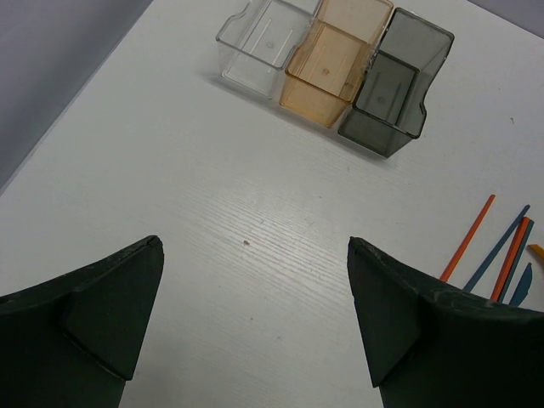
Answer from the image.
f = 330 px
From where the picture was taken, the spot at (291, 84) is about 37.5 centimeters away.
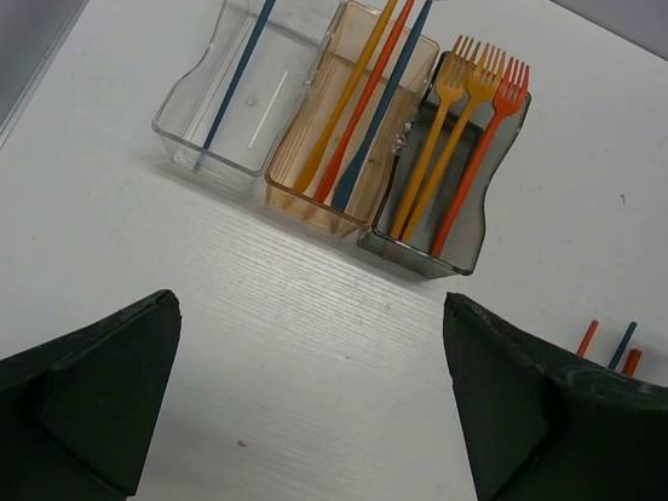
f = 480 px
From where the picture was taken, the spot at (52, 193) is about 35.2 centimeters away.
